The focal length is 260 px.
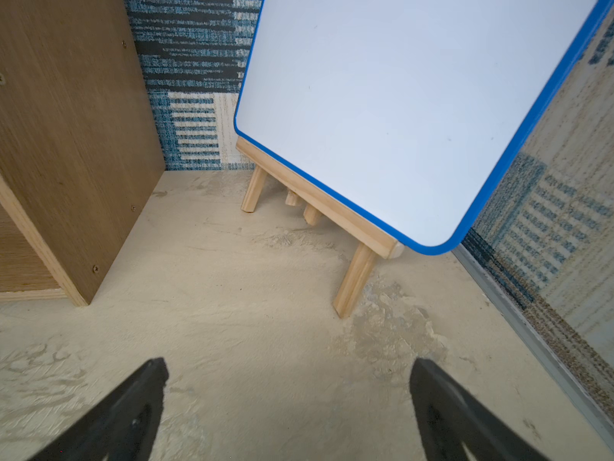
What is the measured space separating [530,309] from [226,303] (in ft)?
1.084

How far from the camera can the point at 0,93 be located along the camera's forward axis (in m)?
0.145

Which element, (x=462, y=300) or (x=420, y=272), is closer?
(x=462, y=300)

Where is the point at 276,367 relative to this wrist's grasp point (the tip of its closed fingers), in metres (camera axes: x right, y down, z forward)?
(-0.018, 0.050, 0.106)

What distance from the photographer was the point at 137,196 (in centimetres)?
32.4

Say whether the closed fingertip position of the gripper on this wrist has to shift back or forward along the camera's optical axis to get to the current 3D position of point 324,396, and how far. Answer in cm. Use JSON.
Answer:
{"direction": "forward", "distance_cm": 9.5}

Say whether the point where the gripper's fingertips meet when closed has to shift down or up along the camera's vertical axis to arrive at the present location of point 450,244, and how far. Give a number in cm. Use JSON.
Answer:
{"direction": "up", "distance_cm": 4.2}

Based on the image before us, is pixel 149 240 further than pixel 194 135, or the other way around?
pixel 194 135

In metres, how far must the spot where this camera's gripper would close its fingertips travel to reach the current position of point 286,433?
0.107

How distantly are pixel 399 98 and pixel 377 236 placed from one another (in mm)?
95

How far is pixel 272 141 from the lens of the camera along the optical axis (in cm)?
28.9

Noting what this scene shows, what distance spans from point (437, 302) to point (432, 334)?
0.038 meters

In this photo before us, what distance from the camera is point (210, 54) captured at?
37.0 cm

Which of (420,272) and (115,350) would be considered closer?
(115,350)

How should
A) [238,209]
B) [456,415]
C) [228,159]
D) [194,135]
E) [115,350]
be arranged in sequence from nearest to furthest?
[456,415], [115,350], [238,209], [194,135], [228,159]

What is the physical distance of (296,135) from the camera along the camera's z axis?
0.264 metres

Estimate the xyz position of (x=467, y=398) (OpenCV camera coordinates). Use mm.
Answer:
(45, 44, 77)

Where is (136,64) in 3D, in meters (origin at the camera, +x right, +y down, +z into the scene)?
(-0.227, -0.205, 0.325)

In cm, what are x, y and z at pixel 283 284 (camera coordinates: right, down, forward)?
(-2.5, 5.1, 26.5)

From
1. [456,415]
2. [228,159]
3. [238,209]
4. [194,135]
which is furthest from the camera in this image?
[228,159]

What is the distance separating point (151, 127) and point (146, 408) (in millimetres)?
394

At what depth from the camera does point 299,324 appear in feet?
0.762

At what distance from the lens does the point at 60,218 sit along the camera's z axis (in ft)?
0.632

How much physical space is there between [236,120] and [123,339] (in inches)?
10.57

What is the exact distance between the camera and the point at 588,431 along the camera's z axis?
7.68 inches

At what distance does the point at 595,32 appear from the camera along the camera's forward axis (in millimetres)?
134

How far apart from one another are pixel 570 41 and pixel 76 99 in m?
0.340
